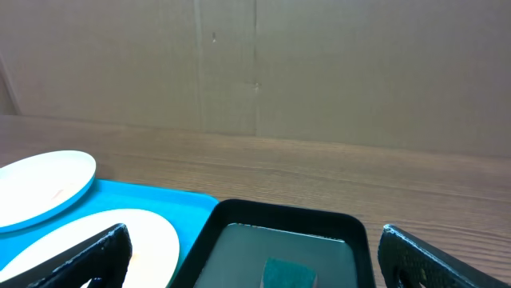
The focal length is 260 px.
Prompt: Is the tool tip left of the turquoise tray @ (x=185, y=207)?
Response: nope

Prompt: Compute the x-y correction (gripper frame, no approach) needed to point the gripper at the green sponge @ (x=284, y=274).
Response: right 3.1 cm and down 15.7 cm

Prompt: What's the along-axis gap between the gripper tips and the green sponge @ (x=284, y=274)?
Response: about 11.0 cm

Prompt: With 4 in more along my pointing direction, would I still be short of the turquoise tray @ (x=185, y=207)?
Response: yep

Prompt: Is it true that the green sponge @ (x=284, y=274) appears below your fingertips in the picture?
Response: yep

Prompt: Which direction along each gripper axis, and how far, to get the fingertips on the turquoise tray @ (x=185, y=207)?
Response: left 10.7 cm, down 18.7 cm and forward 25.2 cm

